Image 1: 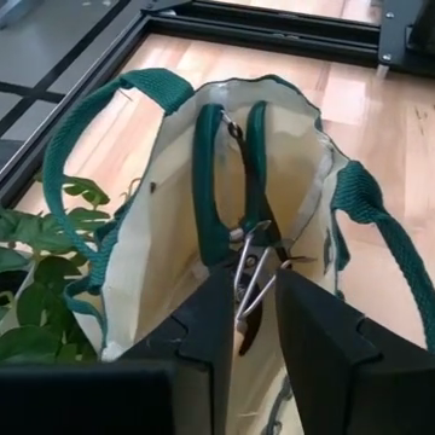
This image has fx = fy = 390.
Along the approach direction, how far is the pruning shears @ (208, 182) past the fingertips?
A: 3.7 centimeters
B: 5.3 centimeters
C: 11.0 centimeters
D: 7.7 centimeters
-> C
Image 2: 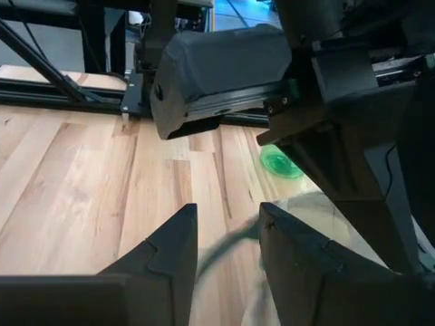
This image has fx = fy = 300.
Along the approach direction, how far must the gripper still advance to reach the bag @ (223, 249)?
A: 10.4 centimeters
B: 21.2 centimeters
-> B
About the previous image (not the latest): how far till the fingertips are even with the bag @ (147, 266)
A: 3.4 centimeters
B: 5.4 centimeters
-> B
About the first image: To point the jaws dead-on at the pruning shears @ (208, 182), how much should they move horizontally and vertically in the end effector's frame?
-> 1.7 centimeters left, 0.3 centimeters up
